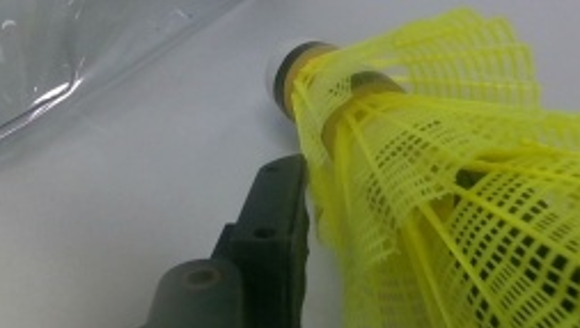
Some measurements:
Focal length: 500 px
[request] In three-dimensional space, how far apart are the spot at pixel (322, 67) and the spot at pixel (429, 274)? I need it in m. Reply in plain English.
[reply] Roughly 0.065 meters in a straight line.
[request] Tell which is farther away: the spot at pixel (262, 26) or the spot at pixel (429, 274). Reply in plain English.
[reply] That would be the spot at pixel (262, 26).
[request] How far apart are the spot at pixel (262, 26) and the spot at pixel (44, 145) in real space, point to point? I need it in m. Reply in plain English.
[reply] Roughly 0.094 meters in a straight line.
